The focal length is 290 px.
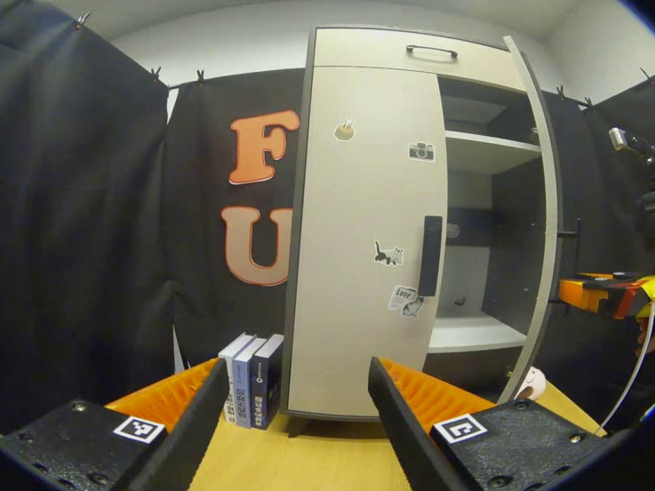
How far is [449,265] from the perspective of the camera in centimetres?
74.8

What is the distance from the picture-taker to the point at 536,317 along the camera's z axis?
1.452ft

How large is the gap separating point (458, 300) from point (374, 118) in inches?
23.87

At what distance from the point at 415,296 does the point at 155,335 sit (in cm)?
97.5

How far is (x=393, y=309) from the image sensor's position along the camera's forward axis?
0.478 m

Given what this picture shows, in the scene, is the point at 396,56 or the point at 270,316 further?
the point at 270,316

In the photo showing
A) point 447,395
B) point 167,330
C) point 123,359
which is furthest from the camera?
point 167,330

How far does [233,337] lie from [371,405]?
72.1 cm

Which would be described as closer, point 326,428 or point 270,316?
point 326,428

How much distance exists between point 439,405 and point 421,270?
0.358 meters

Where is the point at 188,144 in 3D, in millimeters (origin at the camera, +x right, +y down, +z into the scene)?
(-564, -468, 995)

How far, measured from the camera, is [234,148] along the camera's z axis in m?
0.989

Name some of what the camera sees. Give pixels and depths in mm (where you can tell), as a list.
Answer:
- tall pale shoe cabinet [355,44]: 464 mm
- table [303,471]
- shelves [490,141]: 458 mm
- dark vertical handle [431,256]: 432 mm

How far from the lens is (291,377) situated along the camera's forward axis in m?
0.506

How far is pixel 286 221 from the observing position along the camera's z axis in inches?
38.43

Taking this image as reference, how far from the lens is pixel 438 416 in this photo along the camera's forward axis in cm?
8.6

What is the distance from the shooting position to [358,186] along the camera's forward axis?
47.1 cm

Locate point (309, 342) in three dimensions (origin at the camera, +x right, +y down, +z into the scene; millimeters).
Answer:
(-30, 203, 495)
